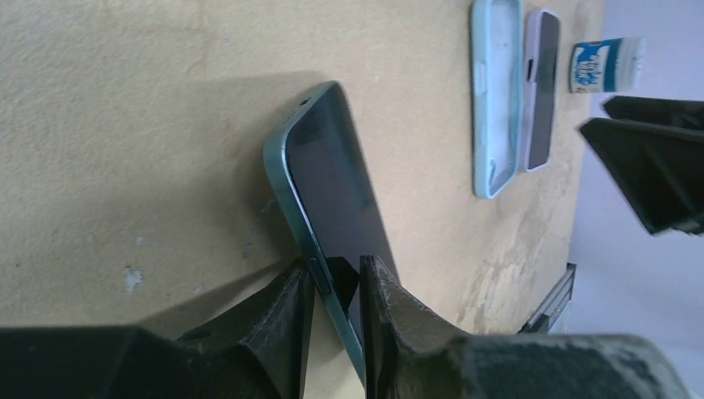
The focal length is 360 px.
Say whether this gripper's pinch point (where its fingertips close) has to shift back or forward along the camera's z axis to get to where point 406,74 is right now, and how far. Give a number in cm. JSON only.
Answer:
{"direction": "forward", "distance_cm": 5.3}

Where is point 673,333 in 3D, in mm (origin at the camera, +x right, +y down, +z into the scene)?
(533, 220, 595)

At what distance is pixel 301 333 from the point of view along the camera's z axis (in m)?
0.116

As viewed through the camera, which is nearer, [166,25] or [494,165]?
[166,25]

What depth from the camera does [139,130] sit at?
106mm

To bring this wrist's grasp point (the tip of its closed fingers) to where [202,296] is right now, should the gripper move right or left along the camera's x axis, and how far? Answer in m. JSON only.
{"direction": "left", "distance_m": 0.049}

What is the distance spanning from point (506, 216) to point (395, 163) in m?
0.210

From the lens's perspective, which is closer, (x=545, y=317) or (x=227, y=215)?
(x=227, y=215)

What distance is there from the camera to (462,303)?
31.4cm

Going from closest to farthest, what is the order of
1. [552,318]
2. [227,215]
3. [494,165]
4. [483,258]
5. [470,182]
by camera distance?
[227,215]
[470,182]
[494,165]
[483,258]
[552,318]

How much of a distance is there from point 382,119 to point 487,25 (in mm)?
116

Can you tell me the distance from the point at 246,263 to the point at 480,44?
0.210 metres

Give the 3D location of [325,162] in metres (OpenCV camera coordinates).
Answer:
(-0.012, -0.015, 0.137)

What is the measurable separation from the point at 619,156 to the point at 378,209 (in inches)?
6.30

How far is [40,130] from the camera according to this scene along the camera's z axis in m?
0.090

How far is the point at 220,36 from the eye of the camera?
120 millimetres

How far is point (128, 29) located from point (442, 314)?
0.267 m

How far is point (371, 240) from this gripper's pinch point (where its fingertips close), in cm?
3.1

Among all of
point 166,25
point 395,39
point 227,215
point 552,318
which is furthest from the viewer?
point 552,318

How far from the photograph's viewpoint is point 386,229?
21.0 centimetres

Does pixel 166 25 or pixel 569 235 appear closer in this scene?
pixel 166 25

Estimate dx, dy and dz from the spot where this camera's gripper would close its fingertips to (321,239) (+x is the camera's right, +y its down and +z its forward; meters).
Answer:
(-0.005, -0.012, -0.020)

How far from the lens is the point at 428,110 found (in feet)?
0.734

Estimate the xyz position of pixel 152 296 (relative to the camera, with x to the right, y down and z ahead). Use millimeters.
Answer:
(-68, 31, 117)

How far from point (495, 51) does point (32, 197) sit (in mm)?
290

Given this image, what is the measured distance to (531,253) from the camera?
46.3cm

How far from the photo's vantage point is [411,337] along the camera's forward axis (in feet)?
0.224
